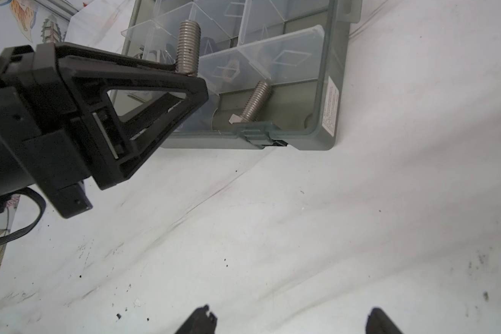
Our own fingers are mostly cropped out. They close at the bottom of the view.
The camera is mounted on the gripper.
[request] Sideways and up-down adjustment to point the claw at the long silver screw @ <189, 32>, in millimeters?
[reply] left: 66; up: 92
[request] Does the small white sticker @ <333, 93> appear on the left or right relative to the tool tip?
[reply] right
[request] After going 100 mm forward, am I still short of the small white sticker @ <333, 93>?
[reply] Yes.
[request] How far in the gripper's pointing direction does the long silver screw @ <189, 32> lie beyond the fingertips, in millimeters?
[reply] 148
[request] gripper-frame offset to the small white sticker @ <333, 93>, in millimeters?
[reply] right: 38; up: 54; forward: 131
